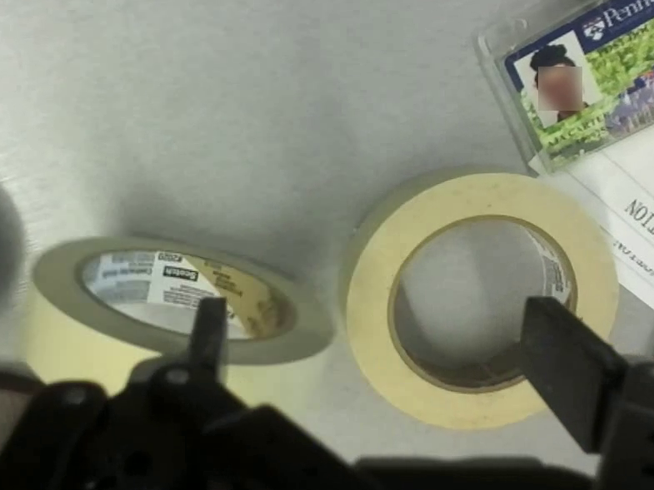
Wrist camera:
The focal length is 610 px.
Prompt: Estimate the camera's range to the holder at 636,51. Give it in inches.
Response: 10.1

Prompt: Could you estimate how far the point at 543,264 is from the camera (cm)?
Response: 29.4

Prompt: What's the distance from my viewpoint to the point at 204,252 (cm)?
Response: 26.1

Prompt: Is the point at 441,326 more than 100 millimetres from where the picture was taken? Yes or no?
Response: yes

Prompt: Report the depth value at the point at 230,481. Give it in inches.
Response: 3.7

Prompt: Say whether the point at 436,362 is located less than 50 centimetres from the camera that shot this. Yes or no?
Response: yes

